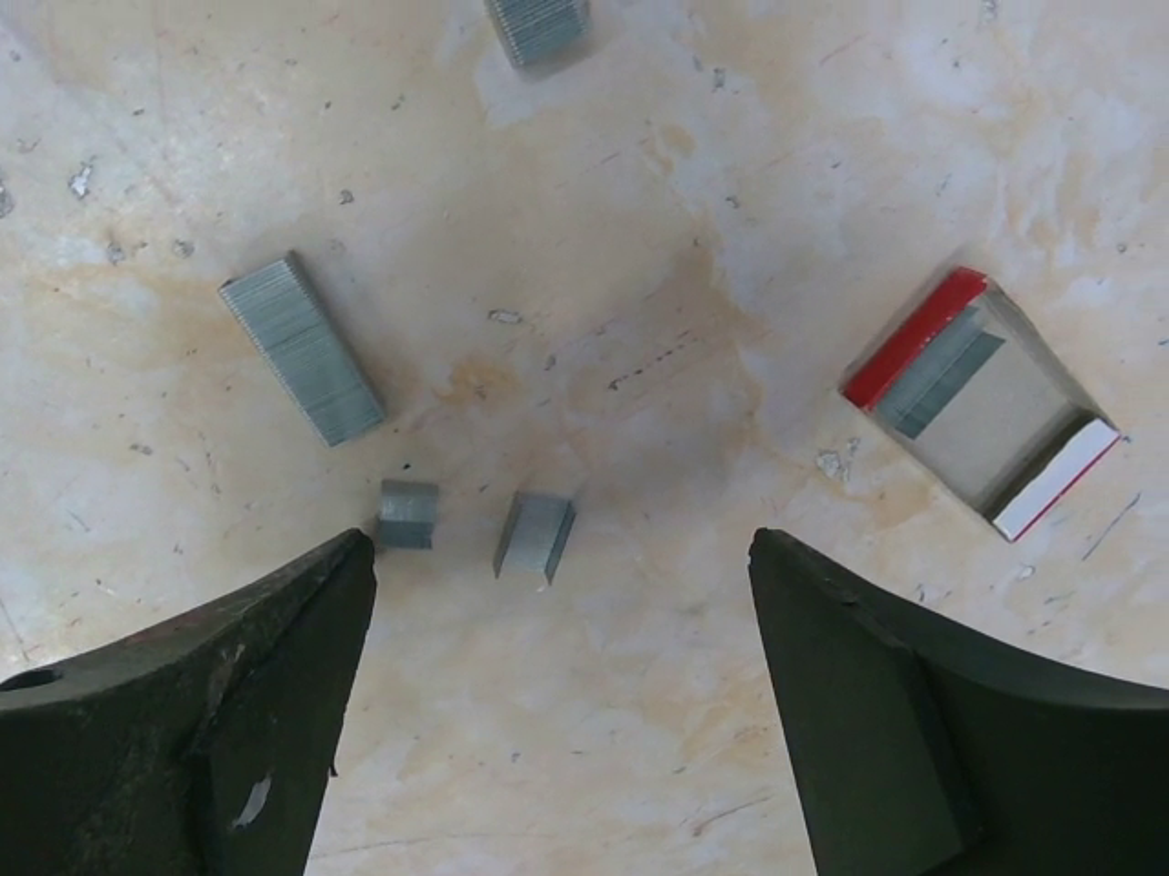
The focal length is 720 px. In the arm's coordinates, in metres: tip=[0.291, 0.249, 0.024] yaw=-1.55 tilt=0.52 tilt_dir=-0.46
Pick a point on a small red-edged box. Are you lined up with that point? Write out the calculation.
Small red-edged box: at (963, 384)
Spot straight below the gripper: (554, 516)
Offset right in the image ≈ 0.093 m
Offset up in the image ≈ 0.027 m
Image right, in the arm's axes = (cos(yaw), sin(yaw)) = (cos(-1.55), sin(-1.55)) = (0.021, -1.000)
Image up, in the arm's axes = (-sin(yaw), cos(yaw)) = (1.000, 0.021)
Move = offset right × image right + offset up × image up = 0.093 × (0.021, -1.000) + 0.027 × (1.000, 0.021) = (0.029, -0.092) m
Goal = tip + move = (0.291, 0.249) + (0.029, -0.092) = (0.320, 0.157) m
Distance to move = √(0.029² + (-0.092)²) = 0.096 m
Lined up (within 0.02 m)? 0.096 ≥ 0.02, so no
